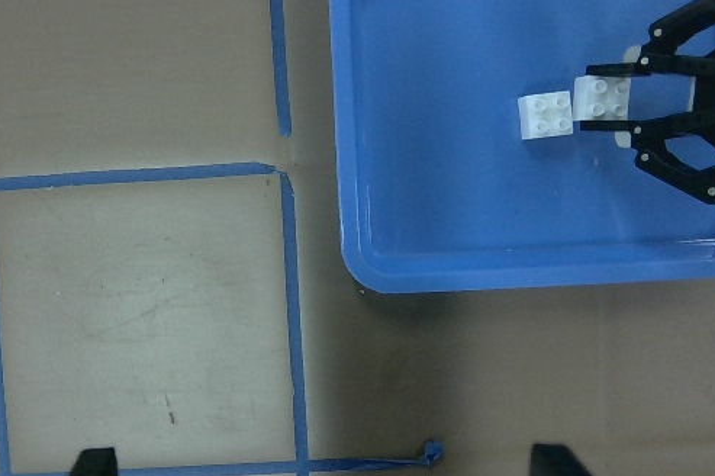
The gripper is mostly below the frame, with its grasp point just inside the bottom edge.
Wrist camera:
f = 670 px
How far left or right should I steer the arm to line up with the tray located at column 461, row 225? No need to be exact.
13 cm to the right.
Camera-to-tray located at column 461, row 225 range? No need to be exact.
Around 52 cm.
